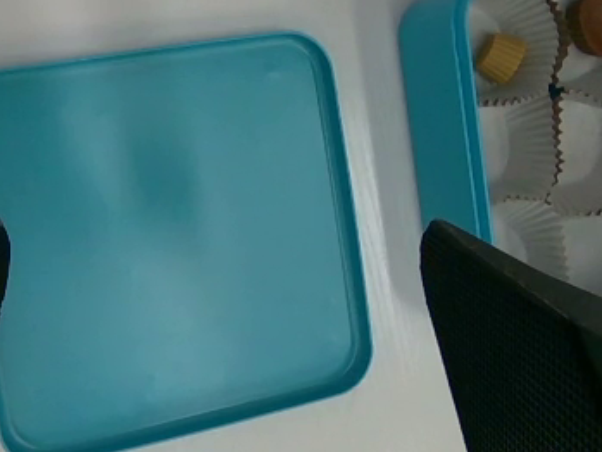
- How long would a straight line from the spot at column 168, row 142 to the spot at column 38, row 402 be? Measure in centimetres. Format: JSON
- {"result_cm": 13.7}
- How long would a straight line from the spot at column 425, row 344 to the spot at column 238, row 226 be? Measure in centimetres. Format: JSON
- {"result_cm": 12.4}
- How long would a straight line from the spot at column 394, row 330 to the spot at column 23, row 187 be? Measure in centimetres. Format: JSON
- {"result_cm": 20.5}
- Depth reading at the spot at column 238, row 226? Measure in centimetres. Format: JSON
- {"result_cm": 33.9}
- Of the two, the spot at column 23, row 187 and the spot at column 394, row 330, which one is farther back? Format: JSON
- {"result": "spot at column 394, row 330"}
- what is distance of the spot at column 168, row 142 to the camera
Measure in centimetres. Format: JSON
- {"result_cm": 32.1}
- How far into the scene is the spot at column 438, row 294, counting from the camera? Measure in centimetres. Format: JSON
- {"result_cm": 14.5}
